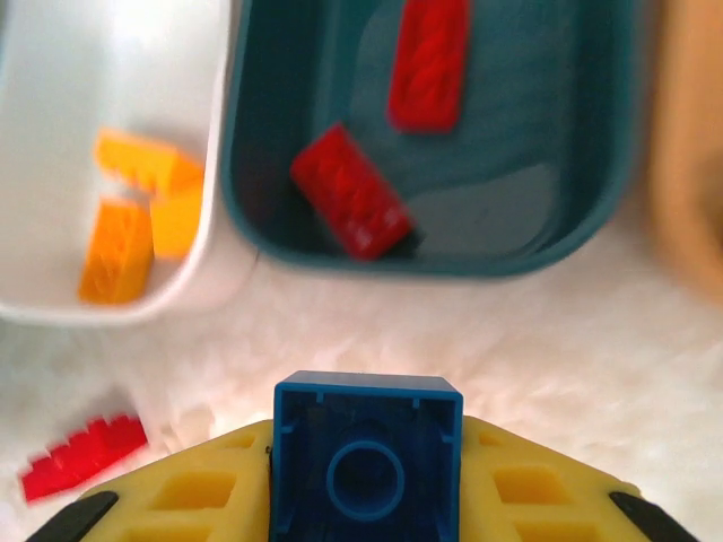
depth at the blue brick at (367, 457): 80 millimetres.
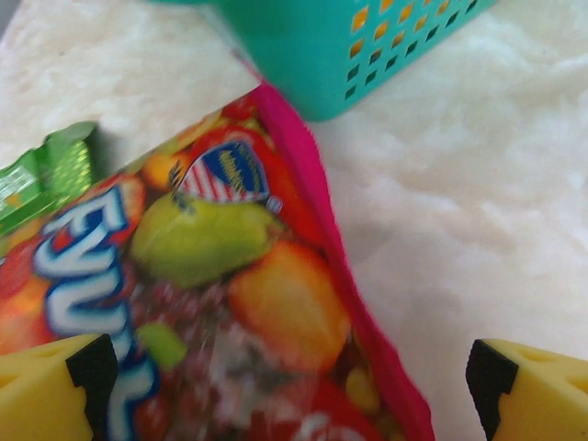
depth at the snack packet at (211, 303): 100 millimetres.
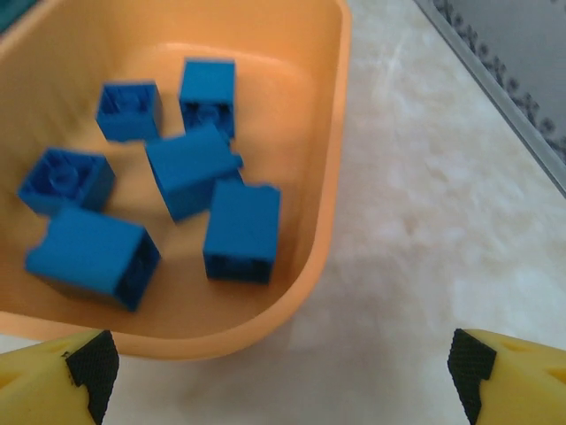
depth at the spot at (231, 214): 158 millimetres.
